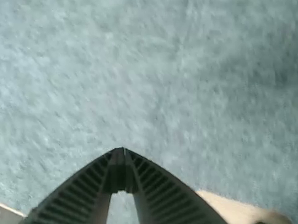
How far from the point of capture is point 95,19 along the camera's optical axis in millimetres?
251

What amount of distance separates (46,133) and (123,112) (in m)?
0.084

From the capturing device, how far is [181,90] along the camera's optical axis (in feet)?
0.795

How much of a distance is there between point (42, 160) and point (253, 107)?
20.7cm

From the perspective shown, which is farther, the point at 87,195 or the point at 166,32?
the point at 166,32

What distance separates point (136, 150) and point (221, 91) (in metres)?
0.092

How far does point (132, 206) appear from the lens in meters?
0.264

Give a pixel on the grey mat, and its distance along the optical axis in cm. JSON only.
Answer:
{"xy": [190, 53], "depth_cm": 23.7}

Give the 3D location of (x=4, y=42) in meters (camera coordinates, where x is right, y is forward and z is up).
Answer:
(-0.145, 0.274, 0.069)

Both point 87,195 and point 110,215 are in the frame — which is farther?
point 110,215

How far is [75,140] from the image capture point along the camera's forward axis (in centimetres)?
27.0

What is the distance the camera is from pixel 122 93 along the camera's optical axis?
0.834 ft

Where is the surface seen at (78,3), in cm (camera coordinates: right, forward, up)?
(-6.5, 25.2, 10.0)

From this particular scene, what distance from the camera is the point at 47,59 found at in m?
0.266

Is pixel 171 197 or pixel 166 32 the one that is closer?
pixel 171 197

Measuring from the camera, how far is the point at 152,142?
0.253 m

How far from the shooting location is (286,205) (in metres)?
0.232

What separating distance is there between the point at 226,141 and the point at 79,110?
0.138m
